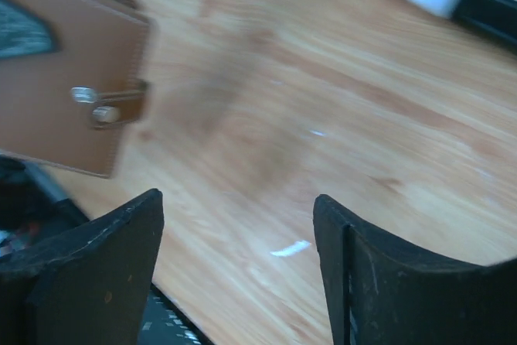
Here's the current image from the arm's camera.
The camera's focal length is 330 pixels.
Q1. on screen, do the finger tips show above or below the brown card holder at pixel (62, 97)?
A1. In the picture, the finger tips are below the brown card holder at pixel (62, 97).

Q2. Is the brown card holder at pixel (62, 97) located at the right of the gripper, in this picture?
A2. no

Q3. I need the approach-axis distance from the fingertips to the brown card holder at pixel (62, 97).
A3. 2.1 in or so.

